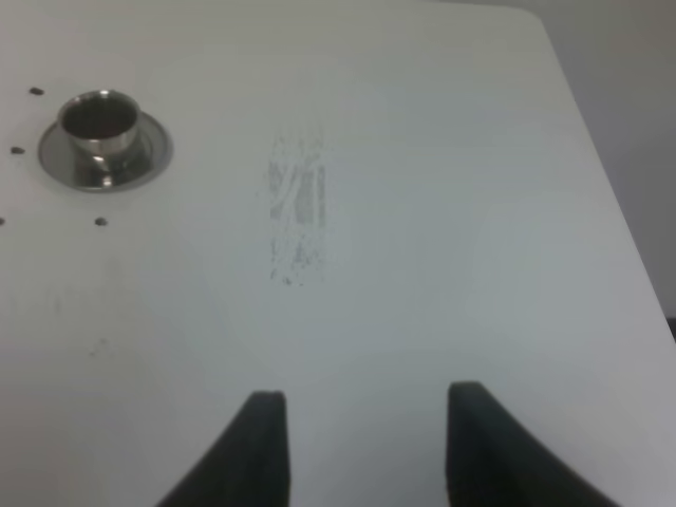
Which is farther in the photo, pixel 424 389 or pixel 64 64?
pixel 64 64

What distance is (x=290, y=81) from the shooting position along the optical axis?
58.3 centimetres

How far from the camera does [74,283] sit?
16.53 inches

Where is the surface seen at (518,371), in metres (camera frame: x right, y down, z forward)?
(0.116, 0.072, 0.407)

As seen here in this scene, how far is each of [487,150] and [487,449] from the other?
48.1 centimetres

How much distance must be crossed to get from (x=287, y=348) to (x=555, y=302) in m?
0.190

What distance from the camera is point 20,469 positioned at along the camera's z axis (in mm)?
341

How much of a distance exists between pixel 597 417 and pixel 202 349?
0.807 feet

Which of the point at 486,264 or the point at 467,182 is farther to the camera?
the point at 467,182

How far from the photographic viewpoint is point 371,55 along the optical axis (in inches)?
24.51

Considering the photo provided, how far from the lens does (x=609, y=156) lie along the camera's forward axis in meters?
0.818

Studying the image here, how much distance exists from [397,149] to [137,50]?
0.856 feet

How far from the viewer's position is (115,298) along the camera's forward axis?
0.416 m

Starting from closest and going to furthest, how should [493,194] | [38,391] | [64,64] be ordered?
[38,391] < [493,194] < [64,64]

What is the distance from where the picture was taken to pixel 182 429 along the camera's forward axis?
1.191 feet

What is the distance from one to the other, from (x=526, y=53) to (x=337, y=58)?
19.4 centimetres

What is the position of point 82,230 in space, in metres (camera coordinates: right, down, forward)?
(-0.177, -0.019, 0.449)

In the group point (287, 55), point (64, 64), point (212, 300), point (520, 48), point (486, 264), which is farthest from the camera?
point (520, 48)

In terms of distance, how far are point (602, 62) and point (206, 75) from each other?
45.0 cm

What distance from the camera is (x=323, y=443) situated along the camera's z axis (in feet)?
1.200

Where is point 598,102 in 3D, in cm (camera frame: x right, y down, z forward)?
(31.3, -18.4, 76.6)

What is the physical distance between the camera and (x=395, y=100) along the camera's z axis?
1.901 feet
